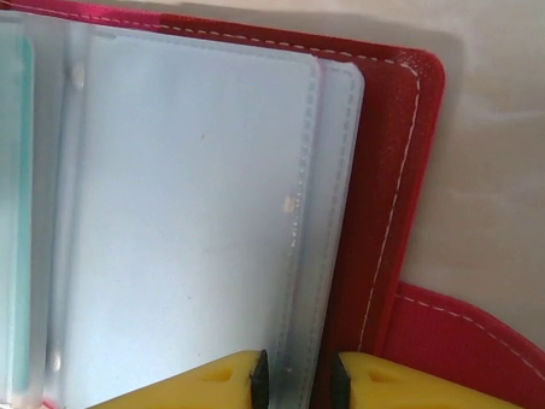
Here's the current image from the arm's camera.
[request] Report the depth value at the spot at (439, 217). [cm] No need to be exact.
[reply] 8
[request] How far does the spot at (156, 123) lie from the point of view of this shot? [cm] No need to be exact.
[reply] 10
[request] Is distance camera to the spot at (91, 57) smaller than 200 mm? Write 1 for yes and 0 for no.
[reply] 1
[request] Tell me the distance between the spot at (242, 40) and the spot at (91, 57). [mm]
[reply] 32
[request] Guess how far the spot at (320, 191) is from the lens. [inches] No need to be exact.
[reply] 3
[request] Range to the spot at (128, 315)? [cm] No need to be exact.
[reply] 11
